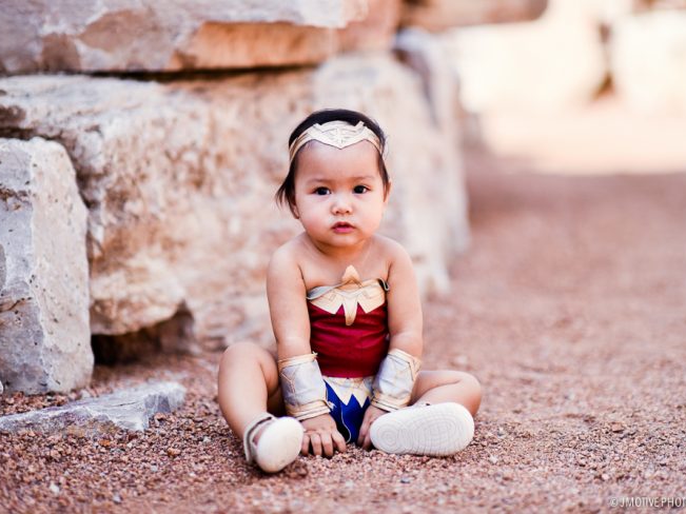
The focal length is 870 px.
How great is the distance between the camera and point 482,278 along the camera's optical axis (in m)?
5.05

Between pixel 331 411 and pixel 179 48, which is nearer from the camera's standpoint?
pixel 331 411

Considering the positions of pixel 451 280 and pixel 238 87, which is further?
pixel 451 280

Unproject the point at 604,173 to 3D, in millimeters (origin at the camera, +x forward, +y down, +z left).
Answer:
(8128, -783, -2443)

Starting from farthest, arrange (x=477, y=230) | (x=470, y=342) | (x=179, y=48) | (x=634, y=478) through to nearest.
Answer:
(x=477, y=230)
(x=470, y=342)
(x=179, y=48)
(x=634, y=478)

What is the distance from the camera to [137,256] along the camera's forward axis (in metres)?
3.17

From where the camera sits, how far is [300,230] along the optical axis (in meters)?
3.69

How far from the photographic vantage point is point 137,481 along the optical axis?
2.20 meters

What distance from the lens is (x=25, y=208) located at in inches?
104

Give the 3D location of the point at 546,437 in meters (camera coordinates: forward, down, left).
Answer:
(2.57, 0.53, -0.60)

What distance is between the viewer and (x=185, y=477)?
7.29ft

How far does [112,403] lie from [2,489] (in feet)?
1.64

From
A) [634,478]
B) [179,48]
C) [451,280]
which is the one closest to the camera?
[634,478]

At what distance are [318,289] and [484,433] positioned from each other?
0.66 m

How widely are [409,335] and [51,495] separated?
3.47 feet

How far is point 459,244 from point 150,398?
3359 mm

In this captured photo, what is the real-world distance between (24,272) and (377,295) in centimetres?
104

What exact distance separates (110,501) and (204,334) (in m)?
1.34

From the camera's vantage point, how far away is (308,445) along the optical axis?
235 cm

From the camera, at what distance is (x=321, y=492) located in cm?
208

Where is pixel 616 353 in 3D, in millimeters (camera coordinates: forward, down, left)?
(3552, 394, -1119)

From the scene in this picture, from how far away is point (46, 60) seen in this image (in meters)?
3.20

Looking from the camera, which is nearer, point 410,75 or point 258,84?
point 258,84
